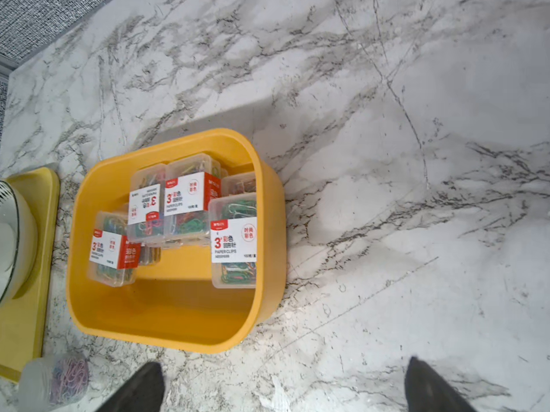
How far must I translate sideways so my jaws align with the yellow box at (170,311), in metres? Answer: About 0.127 metres left.
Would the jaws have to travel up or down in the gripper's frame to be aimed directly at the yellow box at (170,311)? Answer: It's down.
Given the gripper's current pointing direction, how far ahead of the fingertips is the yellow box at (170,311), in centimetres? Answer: Something like 17.7 centimetres.
